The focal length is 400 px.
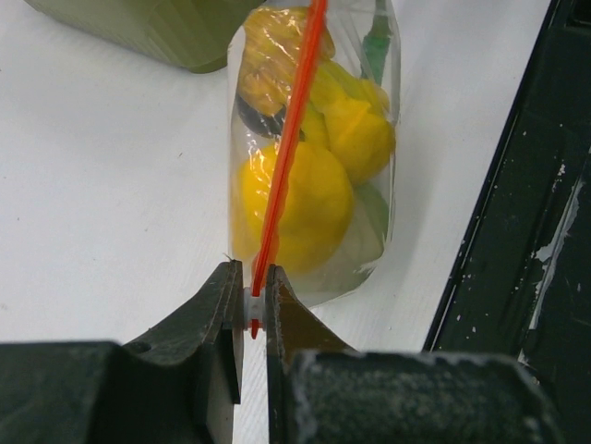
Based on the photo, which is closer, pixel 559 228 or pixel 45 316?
pixel 559 228

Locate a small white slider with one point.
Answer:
[255, 309]

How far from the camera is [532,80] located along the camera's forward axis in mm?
392

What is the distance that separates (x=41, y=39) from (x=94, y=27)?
0.15m

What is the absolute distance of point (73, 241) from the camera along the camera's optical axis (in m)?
0.44

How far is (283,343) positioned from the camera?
0.253 feet

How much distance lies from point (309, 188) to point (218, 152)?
0.27m

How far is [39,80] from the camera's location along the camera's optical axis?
0.50 metres

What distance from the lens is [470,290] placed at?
35.8 cm

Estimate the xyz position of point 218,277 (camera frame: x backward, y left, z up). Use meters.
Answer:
(-0.125, 0.025, -0.018)

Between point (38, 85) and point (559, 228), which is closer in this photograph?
point (559, 228)

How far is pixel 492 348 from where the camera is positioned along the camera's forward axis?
1.128 ft

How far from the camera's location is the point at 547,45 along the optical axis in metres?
0.40

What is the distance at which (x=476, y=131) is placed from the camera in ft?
1.28

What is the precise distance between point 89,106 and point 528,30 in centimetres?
48.9

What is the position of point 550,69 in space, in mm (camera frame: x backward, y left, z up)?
(-390, -238, 142)

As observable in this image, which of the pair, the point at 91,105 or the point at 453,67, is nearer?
the point at 453,67

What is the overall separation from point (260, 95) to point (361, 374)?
167mm
